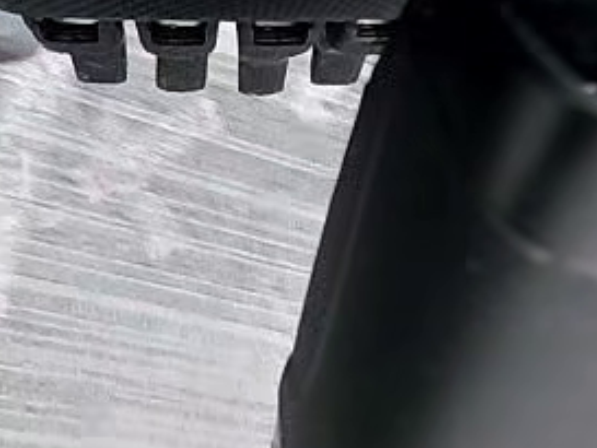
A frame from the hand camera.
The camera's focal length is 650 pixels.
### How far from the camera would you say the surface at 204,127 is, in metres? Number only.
0.652

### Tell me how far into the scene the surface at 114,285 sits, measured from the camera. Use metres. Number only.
0.674

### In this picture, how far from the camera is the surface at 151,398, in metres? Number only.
0.739

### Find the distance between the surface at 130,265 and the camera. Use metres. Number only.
0.672

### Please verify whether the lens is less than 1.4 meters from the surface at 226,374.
Yes

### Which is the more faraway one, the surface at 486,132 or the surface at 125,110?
surface at 125,110

